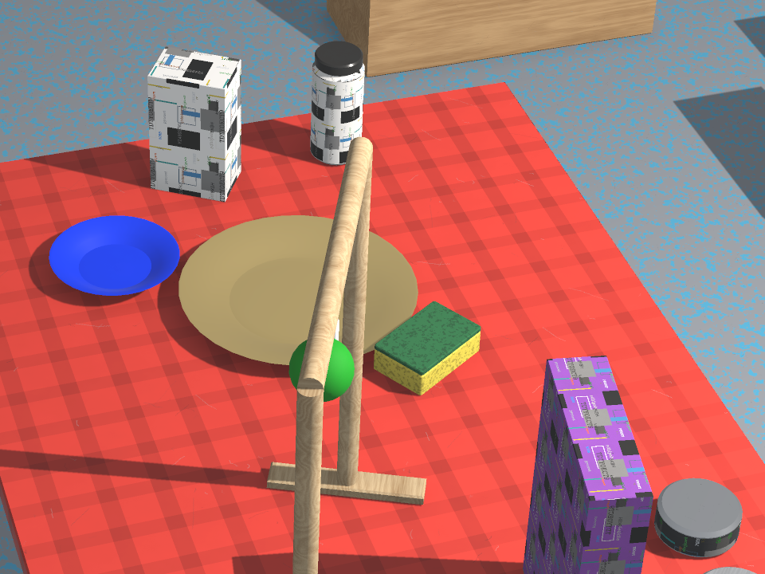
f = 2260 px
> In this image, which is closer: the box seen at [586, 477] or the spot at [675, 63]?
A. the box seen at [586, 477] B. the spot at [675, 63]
A
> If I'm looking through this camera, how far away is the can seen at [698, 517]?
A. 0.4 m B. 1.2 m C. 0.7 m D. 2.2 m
D
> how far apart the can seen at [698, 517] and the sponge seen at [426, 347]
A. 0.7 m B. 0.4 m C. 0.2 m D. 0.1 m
B
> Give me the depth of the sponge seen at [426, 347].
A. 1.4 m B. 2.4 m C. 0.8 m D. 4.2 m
B
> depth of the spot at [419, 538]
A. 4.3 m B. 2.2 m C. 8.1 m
B
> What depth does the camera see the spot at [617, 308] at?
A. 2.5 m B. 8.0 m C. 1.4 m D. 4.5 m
A
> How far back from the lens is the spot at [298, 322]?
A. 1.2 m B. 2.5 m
B
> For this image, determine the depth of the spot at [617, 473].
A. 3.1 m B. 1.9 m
B
